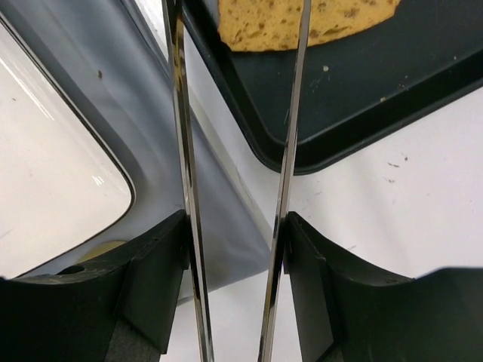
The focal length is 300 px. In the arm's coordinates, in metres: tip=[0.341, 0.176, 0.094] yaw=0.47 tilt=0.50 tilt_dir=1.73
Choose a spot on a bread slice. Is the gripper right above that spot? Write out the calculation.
Bread slice: pixel (253, 26)
Going straight down, the gripper lands at: (224, 168)
Error right in the picture ≈ 0.018 m
Error up in the picture ≈ 0.091 m
Picture right, in the arm's axes = (cos(yaw), sin(yaw)) = (cos(0.47), sin(0.47)) = (0.892, 0.453)
Picture up, in the arm's axes = (-sin(yaw), cos(yaw)) = (-0.453, 0.892)
Move = error right × picture right + error up × picture up = 0.018 × (0.892, 0.453) + 0.091 × (-0.453, 0.892) = (-0.025, 0.089) m
Goal = tip + move = (0.341, 0.176) + (-0.025, 0.089) = (0.316, 0.265) m
Distance to move = √((-0.025)² + 0.089²) = 0.092 m
Lined up (within 0.02 m)? 0.092 ≥ 0.02, so no
